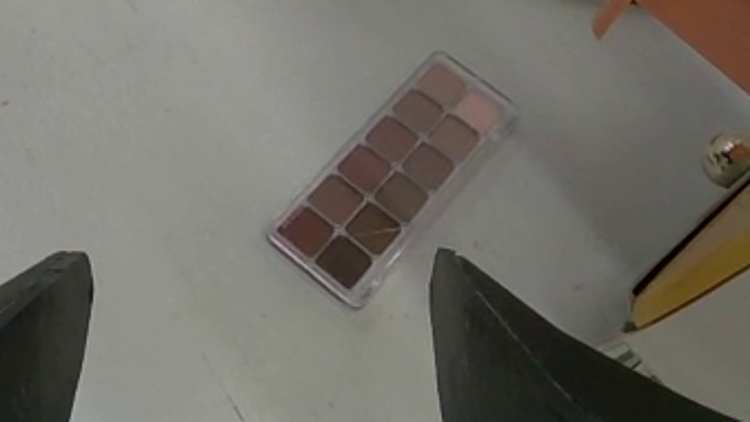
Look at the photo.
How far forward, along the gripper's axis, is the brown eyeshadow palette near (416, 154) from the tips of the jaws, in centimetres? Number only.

17.8

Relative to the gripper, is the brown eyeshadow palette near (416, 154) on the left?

no

